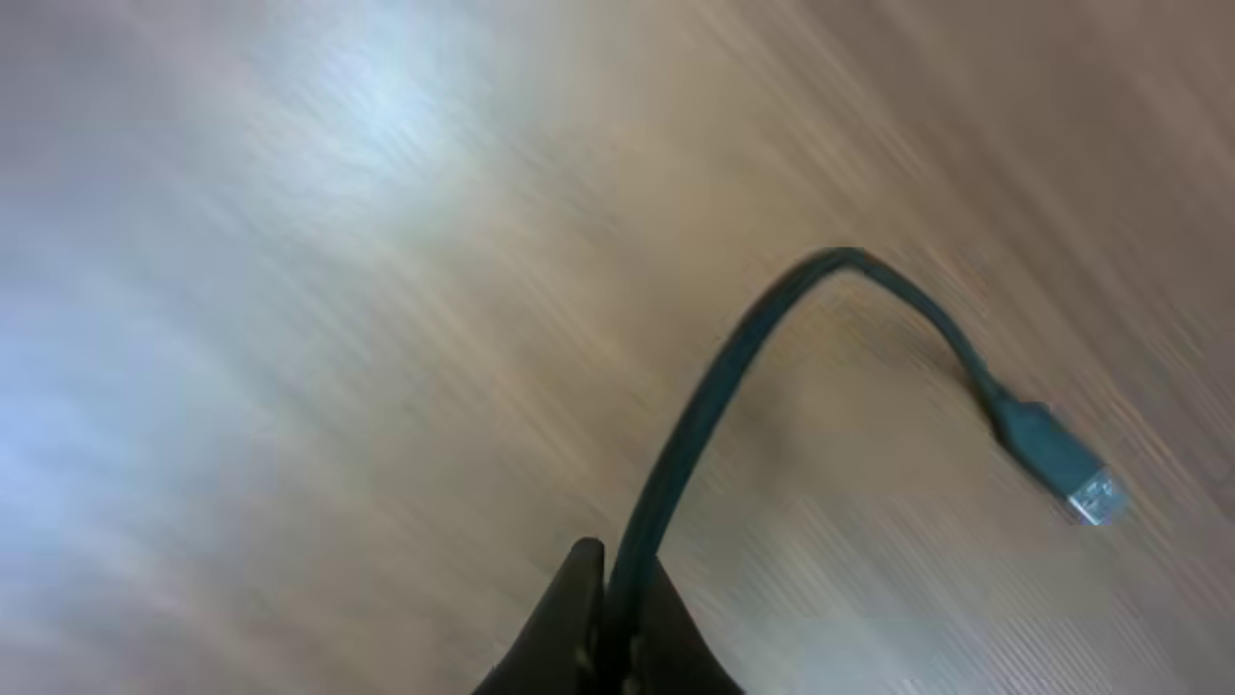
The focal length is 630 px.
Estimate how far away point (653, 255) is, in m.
0.155
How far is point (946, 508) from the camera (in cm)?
17.5
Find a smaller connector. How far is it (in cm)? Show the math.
Location: (1039, 443)
Edge pixels: (1036, 478), (1076, 437)
Size in pixels = √((1076 - 1036)² + (478 - 437)²) = 57 px
Real size ≈ 1.7 cm
Depth = focal length × real size / size in pixels = 630 × 1.7 / 57 = 18.8 cm
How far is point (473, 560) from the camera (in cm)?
15.6
